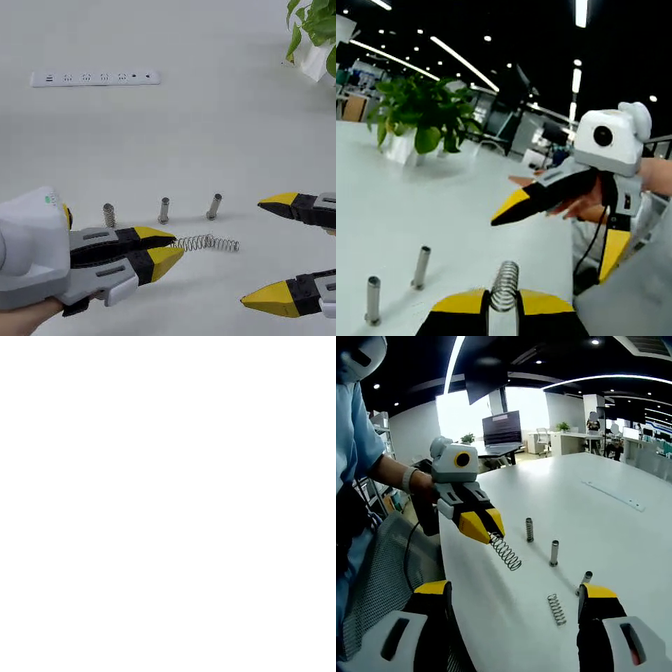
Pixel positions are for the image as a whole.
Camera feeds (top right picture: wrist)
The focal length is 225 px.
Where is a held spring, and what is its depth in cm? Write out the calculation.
Pixel: (505, 287)
Endpoints: (492, 285), (518, 287)
Size in the image = sqrt((518 - 492)^2 + (287 - 285)^2) = 26 px
True size: about 1.5 cm
Depth = focal length * true size / size in the image = 225 * 1.5 / 26 = 13.0 cm
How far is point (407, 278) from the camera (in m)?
0.248
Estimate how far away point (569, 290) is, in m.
0.356
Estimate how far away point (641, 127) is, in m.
0.201
